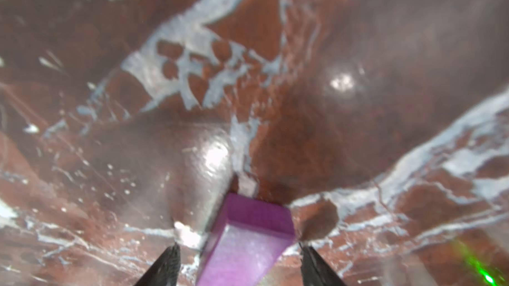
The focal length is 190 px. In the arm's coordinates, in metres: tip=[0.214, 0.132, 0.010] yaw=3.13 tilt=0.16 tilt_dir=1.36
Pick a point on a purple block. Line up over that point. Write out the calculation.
Purple block: pixel (253, 232)
Where the gripper would land: (241, 253)
Offset right in the picture ~ 0.004 m
Offset up in the picture ~ 0.029 m
Picture right, in the arm's axes = (cos(yaw), sin(yaw)) = (cos(3.13), sin(3.13)) = (-1.000, 0.012)
Picture up, in the arm's axes = (-sin(yaw), cos(yaw)) = (-0.012, -1.000)
Move = offset right * picture right + offset up * picture up = 0.004 * (-1.000, 0.012) + 0.029 * (-0.012, -1.000) = (-0.004, -0.029) m
Target = tip + move = (0.214, 0.132) + (-0.004, -0.029) = (0.210, 0.103) m
Length of the move = sqrt((-0.004)**2 + (-0.029)**2) = 0.029 m
Lined up before moving (within 0.02 m)? 0.029 >= 0.02, so no
